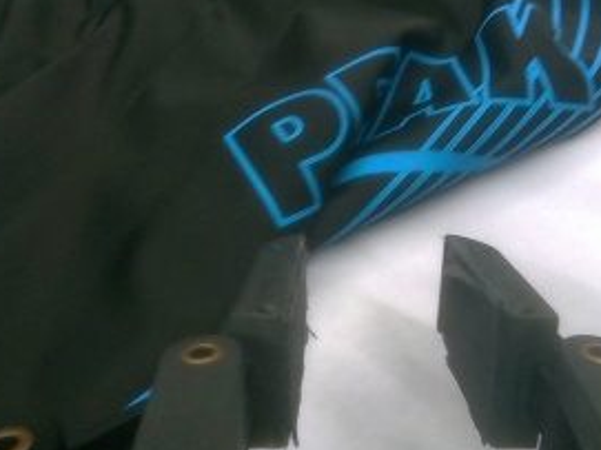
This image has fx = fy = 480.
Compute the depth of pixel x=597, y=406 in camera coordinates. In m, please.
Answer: 0.055
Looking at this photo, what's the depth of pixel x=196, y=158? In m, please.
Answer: 0.161
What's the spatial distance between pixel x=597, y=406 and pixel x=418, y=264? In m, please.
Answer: 0.084
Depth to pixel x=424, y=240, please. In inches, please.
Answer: 5.6
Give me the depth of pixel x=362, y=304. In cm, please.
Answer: 13.5
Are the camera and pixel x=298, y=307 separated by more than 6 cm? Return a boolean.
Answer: true
